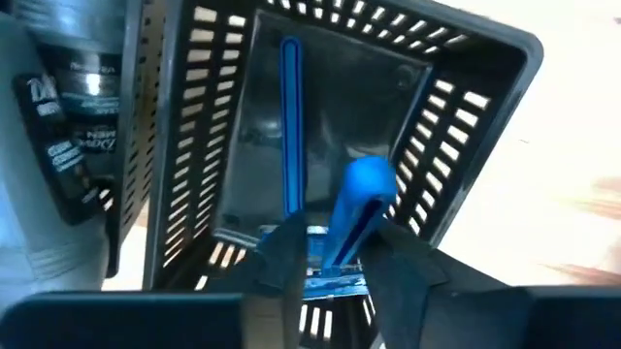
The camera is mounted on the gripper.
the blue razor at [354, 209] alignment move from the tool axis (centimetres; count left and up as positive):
[-0.1, 2.1]
